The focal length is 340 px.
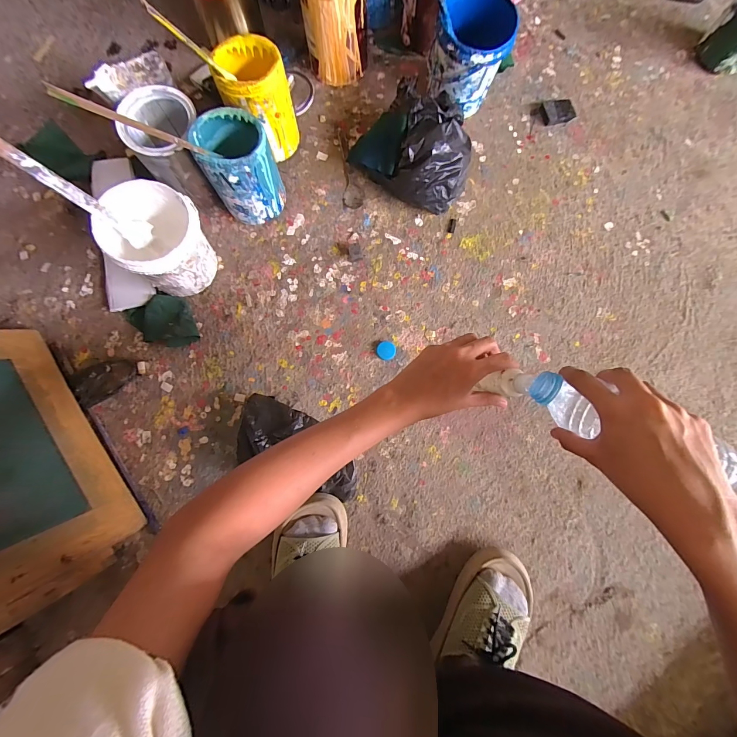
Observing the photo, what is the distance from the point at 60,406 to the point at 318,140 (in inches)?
23.94

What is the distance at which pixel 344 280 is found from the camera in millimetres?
572

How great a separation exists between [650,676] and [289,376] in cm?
69.4

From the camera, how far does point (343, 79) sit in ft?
2.057

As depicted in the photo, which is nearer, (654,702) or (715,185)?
(654,702)

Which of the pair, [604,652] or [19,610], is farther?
[604,652]

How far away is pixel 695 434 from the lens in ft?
0.761

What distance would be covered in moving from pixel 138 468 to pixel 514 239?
724 mm

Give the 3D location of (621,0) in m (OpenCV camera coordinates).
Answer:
(0.517, -0.752, 0.685)

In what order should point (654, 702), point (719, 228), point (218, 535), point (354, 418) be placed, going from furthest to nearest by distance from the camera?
point (719, 228), point (654, 702), point (354, 418), point (218, 535)

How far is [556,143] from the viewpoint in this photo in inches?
24.63

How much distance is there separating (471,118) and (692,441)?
65.5cm

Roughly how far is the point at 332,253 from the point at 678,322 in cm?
60.0

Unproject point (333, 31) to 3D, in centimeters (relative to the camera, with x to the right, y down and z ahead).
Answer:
(-5.8, -55.6, 55.3)

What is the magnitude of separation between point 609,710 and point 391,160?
88.6 cm

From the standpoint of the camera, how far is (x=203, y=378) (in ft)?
1.775

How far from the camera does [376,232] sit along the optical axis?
1.916 ft

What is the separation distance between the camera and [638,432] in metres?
0.235

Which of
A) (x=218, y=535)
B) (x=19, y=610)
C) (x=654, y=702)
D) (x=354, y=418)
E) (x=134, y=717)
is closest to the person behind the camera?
(x=134, y=717)

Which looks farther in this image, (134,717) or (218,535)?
(218,535)

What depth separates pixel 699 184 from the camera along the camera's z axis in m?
0.614

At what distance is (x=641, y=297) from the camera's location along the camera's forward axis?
1.877 ft

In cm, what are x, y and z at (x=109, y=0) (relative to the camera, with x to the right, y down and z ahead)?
(-51.7, -73.3, 66.8)
